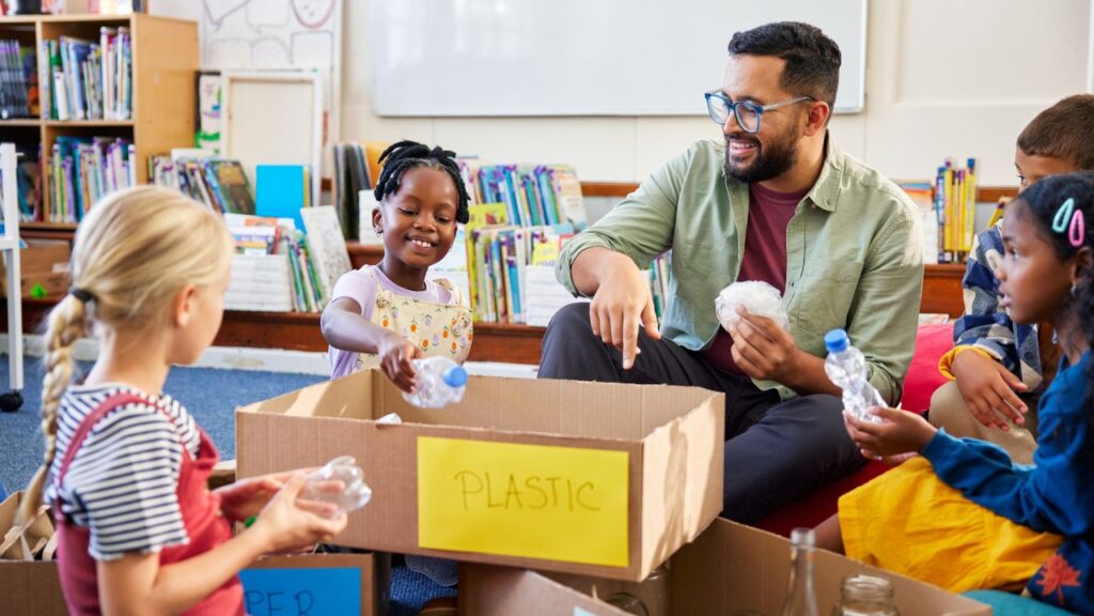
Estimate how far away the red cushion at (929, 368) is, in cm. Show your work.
Opposite edges: (940, 323), (917, 413)
True span ≈ 20.0 cm
Span in pixels = √((940 - 917)² + (413 - 323)²) = 93 px
Focal length ≈ 1180 px
Distance from the camera = focal length · true span / span in pixels = 1180 · 20.0 / 93 = 253.8 cm
